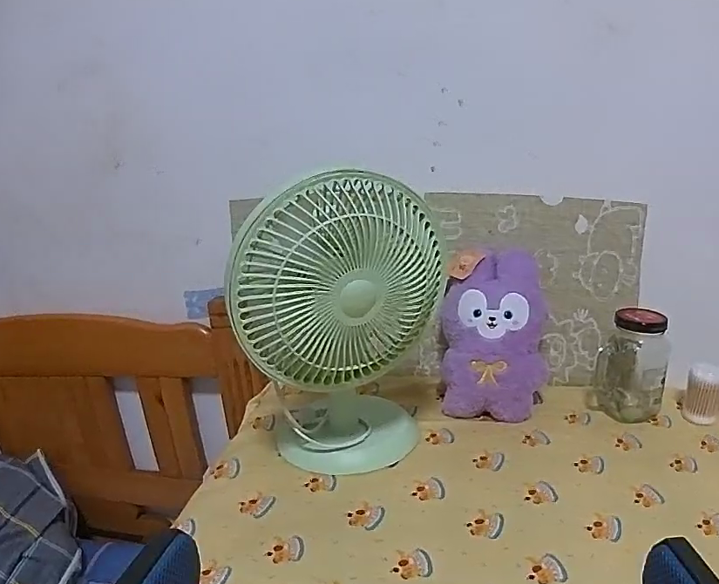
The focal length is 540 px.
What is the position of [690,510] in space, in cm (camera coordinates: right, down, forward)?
(33.8, 21.5, 44.0)

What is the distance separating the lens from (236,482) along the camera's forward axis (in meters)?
0.563

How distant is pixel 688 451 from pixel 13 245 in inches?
45.10

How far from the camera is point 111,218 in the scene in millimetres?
817

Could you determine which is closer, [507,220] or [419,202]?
[419,202]

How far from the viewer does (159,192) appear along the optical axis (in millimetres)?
794

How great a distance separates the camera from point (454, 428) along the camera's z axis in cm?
65.6

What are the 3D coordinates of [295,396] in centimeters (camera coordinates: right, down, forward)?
(-8.6, 13.7, 70.7)

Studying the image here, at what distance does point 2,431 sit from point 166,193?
669 mm

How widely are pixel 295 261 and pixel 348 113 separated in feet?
1.101

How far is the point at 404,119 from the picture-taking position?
71.3cm

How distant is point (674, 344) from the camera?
0.715 metres

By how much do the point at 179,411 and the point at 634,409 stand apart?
70.7cm

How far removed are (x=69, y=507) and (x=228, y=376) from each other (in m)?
0.459

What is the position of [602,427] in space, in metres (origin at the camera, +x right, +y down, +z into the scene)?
(0.315, 0.170, 0.629)

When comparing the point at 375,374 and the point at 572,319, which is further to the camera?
the point at 572,319

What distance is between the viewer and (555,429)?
632 mm

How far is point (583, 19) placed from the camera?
633mm

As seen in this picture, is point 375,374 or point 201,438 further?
point 201,438

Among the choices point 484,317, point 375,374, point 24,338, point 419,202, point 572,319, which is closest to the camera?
point 419,202

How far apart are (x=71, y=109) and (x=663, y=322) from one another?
0.962m

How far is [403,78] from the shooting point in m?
0.699

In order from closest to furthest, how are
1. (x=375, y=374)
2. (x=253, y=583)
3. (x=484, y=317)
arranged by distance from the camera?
1. (x=253, y=583)
2. (x=375, y=374)
3. (x=484, y=317)
